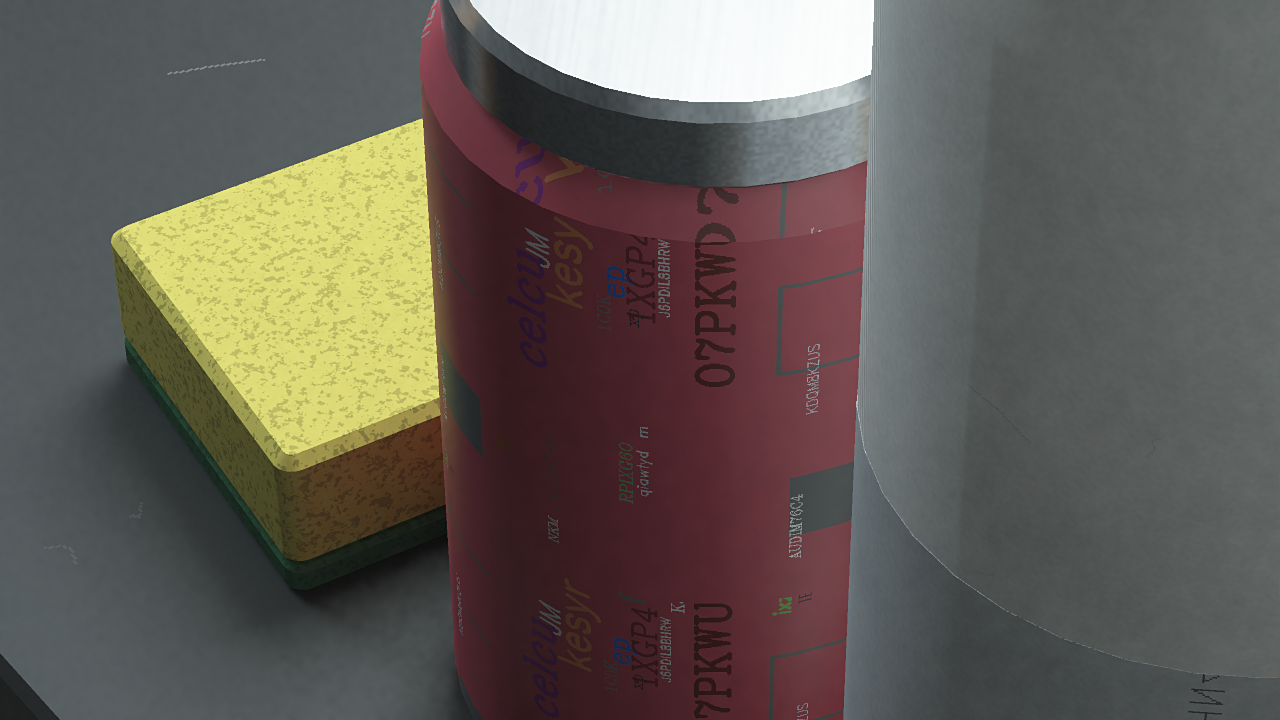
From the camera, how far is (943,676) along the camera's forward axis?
0.45 meters

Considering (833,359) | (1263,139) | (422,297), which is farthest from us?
(422,297)

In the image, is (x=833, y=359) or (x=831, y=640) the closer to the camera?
(x=833, y=359)

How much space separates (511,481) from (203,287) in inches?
4.54

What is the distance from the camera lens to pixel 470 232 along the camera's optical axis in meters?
0.54

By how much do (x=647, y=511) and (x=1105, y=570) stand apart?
0.477 ft

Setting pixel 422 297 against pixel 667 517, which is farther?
pixel 422 297

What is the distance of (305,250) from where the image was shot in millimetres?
669

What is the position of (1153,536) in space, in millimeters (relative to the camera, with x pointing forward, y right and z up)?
(411, 56, -19)

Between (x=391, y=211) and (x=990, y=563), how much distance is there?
0.27 meters

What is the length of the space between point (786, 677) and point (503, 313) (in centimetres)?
7.7

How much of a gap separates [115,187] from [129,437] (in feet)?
0.23

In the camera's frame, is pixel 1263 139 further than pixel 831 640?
No

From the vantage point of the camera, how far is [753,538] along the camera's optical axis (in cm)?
55.7

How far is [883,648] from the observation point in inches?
18.11

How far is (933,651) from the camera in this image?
44.7 centimetres

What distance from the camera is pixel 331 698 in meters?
0.63

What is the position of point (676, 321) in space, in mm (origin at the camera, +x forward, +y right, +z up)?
(528, 5, 5)

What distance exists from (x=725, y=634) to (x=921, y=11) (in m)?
0.19

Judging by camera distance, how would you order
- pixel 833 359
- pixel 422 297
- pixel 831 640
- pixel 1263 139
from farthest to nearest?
pixel 422 297 > pixel 831 640 > pixel 833 359 > pixel 1263 139

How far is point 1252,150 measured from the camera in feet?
1.23

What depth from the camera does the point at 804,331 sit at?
53.1 centimetres

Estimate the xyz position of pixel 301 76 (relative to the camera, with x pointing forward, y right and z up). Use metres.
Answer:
(0.755, -0.067, 0.056)
